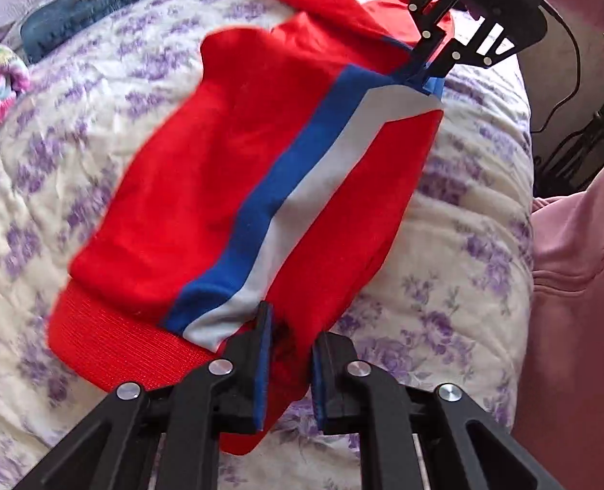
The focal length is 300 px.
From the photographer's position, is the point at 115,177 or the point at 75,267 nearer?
the point at 75,267

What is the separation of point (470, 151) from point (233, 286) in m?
0.210

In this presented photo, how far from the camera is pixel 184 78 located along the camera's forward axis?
0.741ft

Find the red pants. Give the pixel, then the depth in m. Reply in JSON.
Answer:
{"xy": [242, 140], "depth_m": 0.160}

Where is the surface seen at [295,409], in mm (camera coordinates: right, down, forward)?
(-2, 74, 119)

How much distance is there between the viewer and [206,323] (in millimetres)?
116

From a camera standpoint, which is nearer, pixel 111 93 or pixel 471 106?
pixel 111 93

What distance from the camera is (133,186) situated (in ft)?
0.451

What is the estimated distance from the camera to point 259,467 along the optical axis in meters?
0.105

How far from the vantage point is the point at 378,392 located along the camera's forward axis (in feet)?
0.217

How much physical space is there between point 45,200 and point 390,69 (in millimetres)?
316

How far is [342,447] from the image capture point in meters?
0.110

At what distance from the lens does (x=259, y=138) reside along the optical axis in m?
0.158

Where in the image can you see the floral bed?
(25, 211)

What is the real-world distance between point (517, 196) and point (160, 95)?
310mm

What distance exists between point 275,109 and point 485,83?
0.267m

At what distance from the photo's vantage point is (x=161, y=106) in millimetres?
198

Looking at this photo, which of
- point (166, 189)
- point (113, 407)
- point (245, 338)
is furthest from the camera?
point (166, 189)

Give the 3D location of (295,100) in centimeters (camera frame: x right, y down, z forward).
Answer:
(-0.3, -8.5, 16.1)
